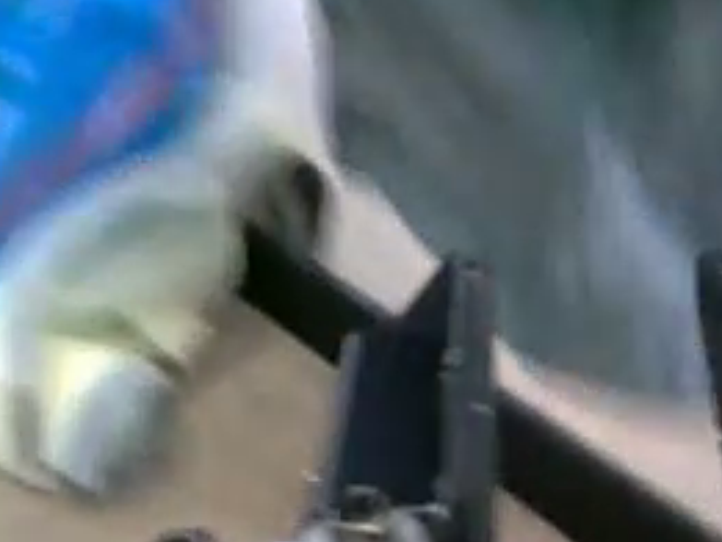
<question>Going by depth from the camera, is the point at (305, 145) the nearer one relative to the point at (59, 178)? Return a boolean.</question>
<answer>false</answer>
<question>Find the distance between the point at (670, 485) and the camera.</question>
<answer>49.8 cm</answer>
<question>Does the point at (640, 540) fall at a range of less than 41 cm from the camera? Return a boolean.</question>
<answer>false</answer>
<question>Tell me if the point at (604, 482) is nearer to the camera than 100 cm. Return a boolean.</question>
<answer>true</answer>
